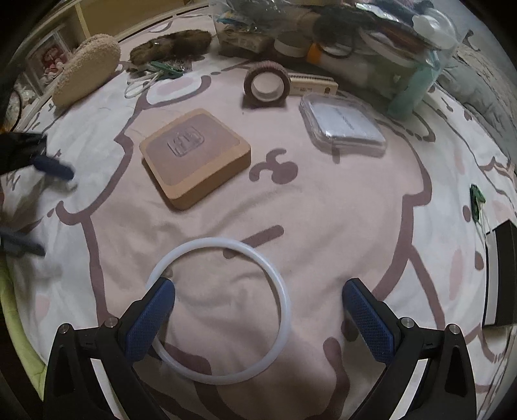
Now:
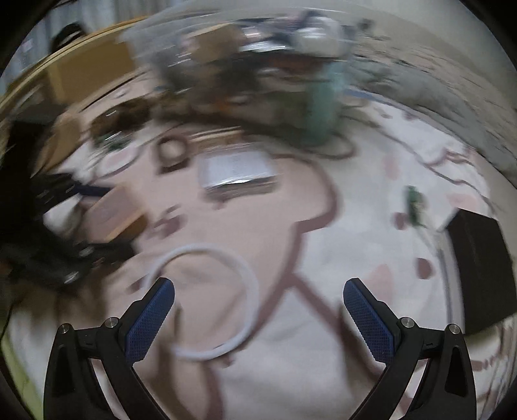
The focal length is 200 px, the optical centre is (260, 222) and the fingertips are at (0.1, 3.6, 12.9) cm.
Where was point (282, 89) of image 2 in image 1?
[389, 58]
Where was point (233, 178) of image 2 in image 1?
[348, 133]
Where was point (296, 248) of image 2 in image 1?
[410, 221]
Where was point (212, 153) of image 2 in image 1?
[312, 99]
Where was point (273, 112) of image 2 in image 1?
[367, 75]
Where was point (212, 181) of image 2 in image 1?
[328, 130]
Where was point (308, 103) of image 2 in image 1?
[406, 79]
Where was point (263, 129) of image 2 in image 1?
[348, 87]
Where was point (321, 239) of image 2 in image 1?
[424, 216]
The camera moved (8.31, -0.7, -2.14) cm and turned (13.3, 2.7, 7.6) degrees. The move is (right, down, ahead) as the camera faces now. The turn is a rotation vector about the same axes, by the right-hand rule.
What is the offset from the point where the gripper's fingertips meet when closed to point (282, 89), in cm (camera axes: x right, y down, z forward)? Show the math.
Same point in image 1: (389, 58)
Lens distortion: too large to triangulate
Estimated depth: about 18.9 cm
Right of the camera: about 2.6 cm
Down from the camera: about -14.9 cm
From the fingertips = (right, down, depth) - fingertips = (2.6, -14.9, 18.9) - (0.1, 3.6, 12.9) = (2.5, -18.5, 6.0) cm
If I closed now, would that point be between the fingertips? no
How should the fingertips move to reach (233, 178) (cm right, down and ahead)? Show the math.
Same point in image 1: (348, 133)
Lens distortion: too large to triangulate
Estimated depth: about 17.6 cm
Right of the camera = (x - centre x) * depth / focal length = (233 - 260) * 17.6 / 200 = -2.4 cm
Down from the camera = (y - centre y) * depth / focal length = (178 - 222) * 17.6 / 200 = -3.9 cm
From the fingertips = (right, down, depth) - fingertips = (-2.4, -3.9, 17.6) - (0.1, 3.6, 12.9) = (-2.5, -7.5, 4.7) cm
If I closed now, would that point be between the fingertips? no
